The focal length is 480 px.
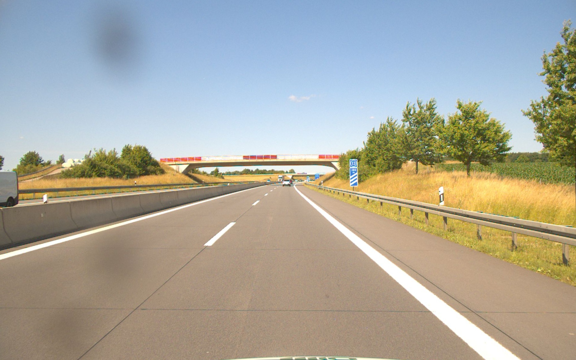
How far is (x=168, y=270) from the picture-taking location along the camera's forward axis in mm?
8136

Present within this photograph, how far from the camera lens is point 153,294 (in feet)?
21.0

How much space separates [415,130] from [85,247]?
4263 cm

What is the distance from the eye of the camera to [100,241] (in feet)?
38.2

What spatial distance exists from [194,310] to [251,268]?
8.69ft

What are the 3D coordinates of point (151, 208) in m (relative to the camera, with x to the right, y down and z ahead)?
(-6.60, 1.37, 22.60)

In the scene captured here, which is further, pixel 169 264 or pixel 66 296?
pixel 169 264

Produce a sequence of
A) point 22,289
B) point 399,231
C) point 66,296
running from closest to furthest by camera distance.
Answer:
point 66,296 → point 22,289 → point 399,231

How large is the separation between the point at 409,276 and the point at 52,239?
8.80 meters

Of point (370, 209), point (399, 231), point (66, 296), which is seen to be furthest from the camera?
point (370, 209)

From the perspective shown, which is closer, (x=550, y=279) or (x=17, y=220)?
(x=550, y=279)

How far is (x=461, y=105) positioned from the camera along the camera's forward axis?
118ft

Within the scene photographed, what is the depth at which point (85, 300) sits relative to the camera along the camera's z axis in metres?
6.10

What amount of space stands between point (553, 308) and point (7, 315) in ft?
20.8

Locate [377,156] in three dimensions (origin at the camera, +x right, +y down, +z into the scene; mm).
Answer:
(11769, -2698, 67246)

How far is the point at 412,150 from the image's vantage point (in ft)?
153

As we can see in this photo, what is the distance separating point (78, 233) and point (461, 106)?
2952cm

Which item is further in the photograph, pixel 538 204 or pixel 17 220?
pixel 538 204

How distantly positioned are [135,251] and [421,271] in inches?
228

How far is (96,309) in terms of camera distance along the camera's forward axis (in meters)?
5.58

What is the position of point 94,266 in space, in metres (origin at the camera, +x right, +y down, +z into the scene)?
(-3.49, 1.49, 8.50)

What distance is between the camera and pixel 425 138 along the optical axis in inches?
1849

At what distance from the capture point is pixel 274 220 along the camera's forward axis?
18.2 m
